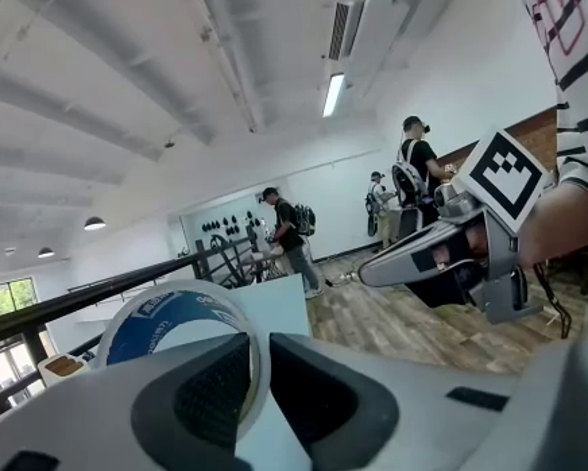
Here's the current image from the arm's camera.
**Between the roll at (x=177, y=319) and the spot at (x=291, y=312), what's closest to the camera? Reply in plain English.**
Between the roll at (x=177, y=319) and the spot at (x=291, y=312), the lens is nearest to the roll at (x=177, y=319).

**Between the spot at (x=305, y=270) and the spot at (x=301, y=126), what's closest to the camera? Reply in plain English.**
Between the spot at (x=305, y=270) and the spot at (x=301, y=126), the lens is nearest to the spot at (x=305, y=270).

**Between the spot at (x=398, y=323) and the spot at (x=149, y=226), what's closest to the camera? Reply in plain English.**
Between the spot at (x=398, y=323) and the spot at (x=149, y=226), the lens is nearest to the spot at (x=398, y=323).

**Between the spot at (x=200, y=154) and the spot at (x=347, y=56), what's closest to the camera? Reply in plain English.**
Between the spot at (x=200, y=154) and the spot at (x=347, y=56), the lens is nearest to the spot at (x=347, y=56).

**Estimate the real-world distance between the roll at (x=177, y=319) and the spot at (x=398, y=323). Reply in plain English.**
The spot at (x=398, y=323) lies at a distance from the roll at (x=177, y=319) of about 2.05 m.

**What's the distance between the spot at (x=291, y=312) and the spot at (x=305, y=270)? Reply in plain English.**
The spot at (x=291, y=312) and the spot at (x=305, y=270) sit about 2.39 m from each other.

